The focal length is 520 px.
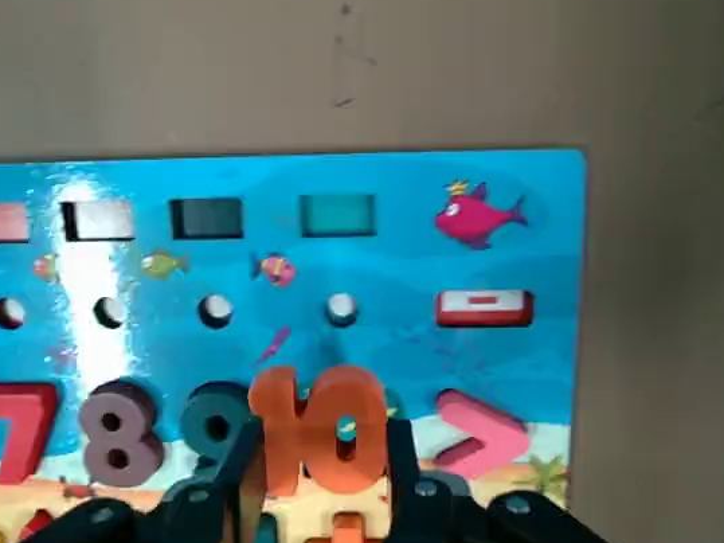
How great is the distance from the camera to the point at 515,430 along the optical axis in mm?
181

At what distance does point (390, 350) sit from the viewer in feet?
0.603

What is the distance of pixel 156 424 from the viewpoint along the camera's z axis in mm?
194

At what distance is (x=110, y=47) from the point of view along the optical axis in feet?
0.554

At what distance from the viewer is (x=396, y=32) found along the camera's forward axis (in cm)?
16.4

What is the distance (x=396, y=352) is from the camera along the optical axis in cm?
18.4

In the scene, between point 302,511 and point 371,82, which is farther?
point 302,511

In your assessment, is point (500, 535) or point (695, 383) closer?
point (500, 535)

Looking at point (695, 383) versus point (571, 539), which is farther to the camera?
point (695, 383)

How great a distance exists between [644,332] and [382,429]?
0.102 metres

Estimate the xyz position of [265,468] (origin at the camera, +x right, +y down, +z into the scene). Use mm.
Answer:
(-27, 54, 143)

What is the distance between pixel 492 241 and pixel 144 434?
14.2 centimetres

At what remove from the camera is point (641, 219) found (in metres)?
0.174

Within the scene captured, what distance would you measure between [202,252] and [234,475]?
8.5cm

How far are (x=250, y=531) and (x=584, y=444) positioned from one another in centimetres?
12.9

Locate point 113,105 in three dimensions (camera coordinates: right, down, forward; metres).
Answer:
(-0.084, -0.056, 0.173)

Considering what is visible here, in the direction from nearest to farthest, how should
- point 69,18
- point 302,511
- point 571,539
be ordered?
point 571,539
point 69,18
point 302,511

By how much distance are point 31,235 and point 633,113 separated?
208 millimetres

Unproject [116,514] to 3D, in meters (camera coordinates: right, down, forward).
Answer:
(-0.048, 0.048, 0.102)

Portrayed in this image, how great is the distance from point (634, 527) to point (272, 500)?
13.9 centimetres

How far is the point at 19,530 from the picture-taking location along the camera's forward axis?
0.687 feet

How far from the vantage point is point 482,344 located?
0.598 ft

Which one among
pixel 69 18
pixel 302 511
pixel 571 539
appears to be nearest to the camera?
pixel 571 539
